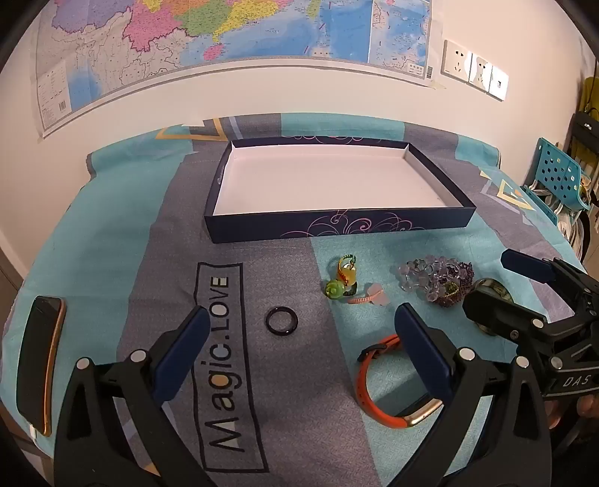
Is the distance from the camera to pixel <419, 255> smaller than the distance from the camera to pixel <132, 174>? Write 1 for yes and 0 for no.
1
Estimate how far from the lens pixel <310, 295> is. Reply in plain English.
It's roughly 172 mm from the lens.
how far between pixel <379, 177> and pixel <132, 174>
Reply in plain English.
I get 407 mm.
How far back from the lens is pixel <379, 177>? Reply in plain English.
That's 302 mm.
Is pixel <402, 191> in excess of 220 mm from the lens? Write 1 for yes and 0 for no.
1
